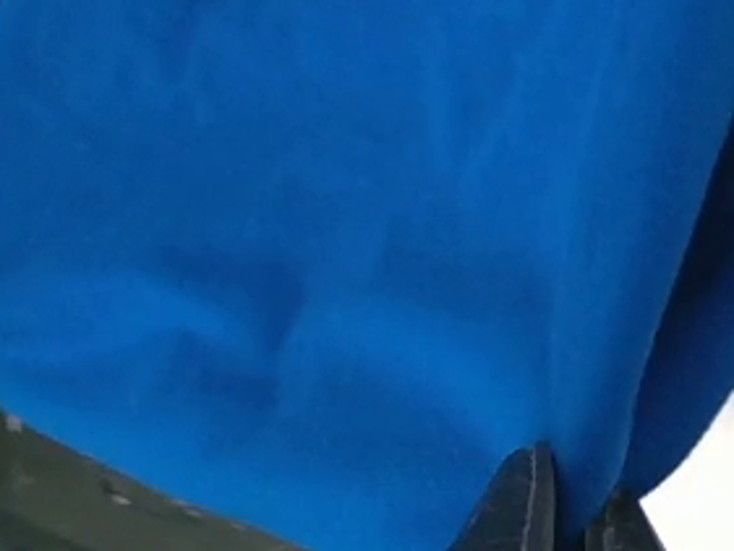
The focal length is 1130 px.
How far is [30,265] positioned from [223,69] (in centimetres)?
6.8

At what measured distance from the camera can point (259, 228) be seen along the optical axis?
0.276 meters

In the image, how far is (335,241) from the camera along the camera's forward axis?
0.866 ft

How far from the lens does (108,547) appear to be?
422 mm

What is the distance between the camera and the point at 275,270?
0.890ft

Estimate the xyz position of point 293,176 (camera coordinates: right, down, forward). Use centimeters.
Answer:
(-1.6, -2.3, 27.5)

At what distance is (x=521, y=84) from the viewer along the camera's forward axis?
234 mm

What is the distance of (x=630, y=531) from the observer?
11.3 centimetres

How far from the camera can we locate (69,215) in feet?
0.988

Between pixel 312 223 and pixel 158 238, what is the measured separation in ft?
0.138

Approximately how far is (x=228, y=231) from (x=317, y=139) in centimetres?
3.1

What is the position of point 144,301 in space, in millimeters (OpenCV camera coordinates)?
(-51, 7, 284)

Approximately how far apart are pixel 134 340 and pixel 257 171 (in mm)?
50

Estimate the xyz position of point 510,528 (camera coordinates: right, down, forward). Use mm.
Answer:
(15, 26, 114)

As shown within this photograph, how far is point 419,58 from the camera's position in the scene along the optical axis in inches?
10.05

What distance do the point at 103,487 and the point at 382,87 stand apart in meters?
0.214

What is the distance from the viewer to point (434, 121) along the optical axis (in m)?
0.252
